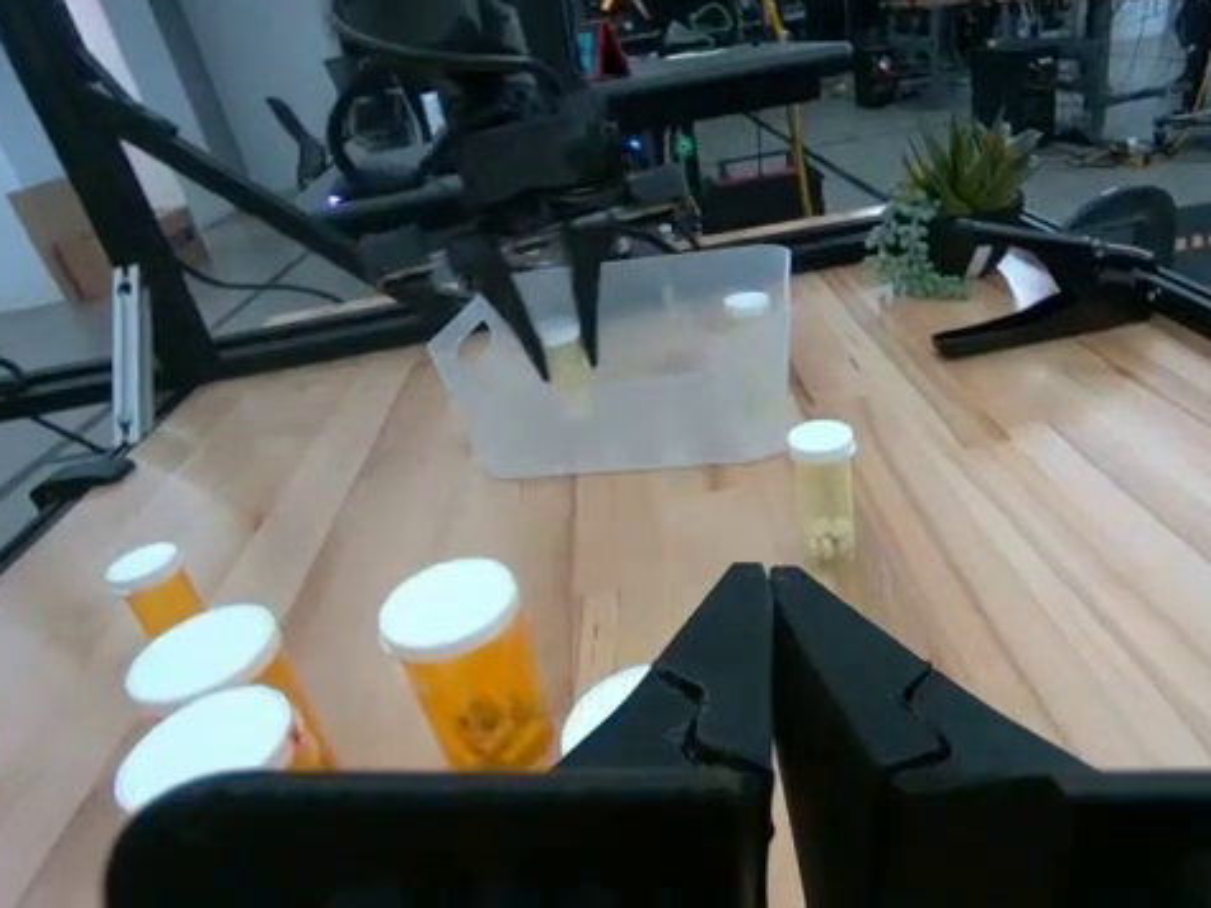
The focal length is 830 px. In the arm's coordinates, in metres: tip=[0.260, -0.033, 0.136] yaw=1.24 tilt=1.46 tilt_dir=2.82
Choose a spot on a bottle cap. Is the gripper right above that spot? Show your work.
Bottle cap: at (212, 652)
Where the gripper would land: below the image
Error right in the image ≈ -0.180 m
Error up in the image ≈ 0.117 m
Image right, in the arm's axes = (cos(yaw), sin(yaw)) = (cos(1.24), sin(1.24)) = (0.325, 0.946)
Image up, in the arm's axes = (-sin(yaw), cos(yaw)) = (-0.946, 0.325)
Move = error right × image right + error up × image up = -0.180 × (0.325, 0.946) + 0.117 × (-0.946, 0.325) = (-0.169, -0.132) m
Target = tip + move = (0.260, -0.033) + (-0.169, -0.132) = (0.091, -0.165) m
Length of the move = √((-0.169)² + (-0.132)²) = 0.214 m
Lined up (within 0.02 m)? 0.214 ≥ 0.02, so no
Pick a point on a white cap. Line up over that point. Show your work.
White cap: at (451, 606)
Where the gripper would land: below the image
Error right in the image ≈ -0.102 m
Error up in the image ≈ 0.126 m
Image right, in the arm's axes = (cos(yaw), sin(yaw)) = (cos(1.24), sin(1.24)) = (0.325, 0.946)
Image up, in the arm's axes = (-sin(yaw), cos(yaw)) = (-0.946, 0.325)
Move = error right × image right + error up × image up = -0.102 × (0.325, 0.946) + 0.126 × (-0.946, 0.325) = (-0.152, -0.056) m
Target = tip + move = (0.260, -0.033) + (-0.152, -0.056) = (0.108, -0.089) m
Length of the move = √((-0.152)² + (-0.056)²) = 0.162 m
Already lined up (within 0.02 m)? 0.162 ≥ 0.02, so no
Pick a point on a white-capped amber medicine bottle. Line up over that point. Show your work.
White-capped amber medicine bottle: at (823, 438)
Where the gripper would land: below the image
Error right in the image ≈ 0.030 m
Error up in the image ≈ 0.215 m
Image right, in the arm's axes = (cos(yaw), sin(yaw)) = (cos(1.24), sin(1.24)) = (0.325, 0.946)
Image up, in the arm's axes = (-sin(yaw), cos(yaw)) = (-0.946, 0.325)
Move = error right × image right + error up × image up = 0.030 × (0.325, 0.946) + 0.215 × (-0.946, 0.325) = (-0.194, 0.098) m
Target = tip + move = (0.260, -0.033) + (-0.194, 0.098) = (0.066, 0.065) m
Length of the move = √((-0.194)² + 0.098²) = 0.217 m
Already lined up (within 0.02 m)? 0.217 ≥ 0.02, so no
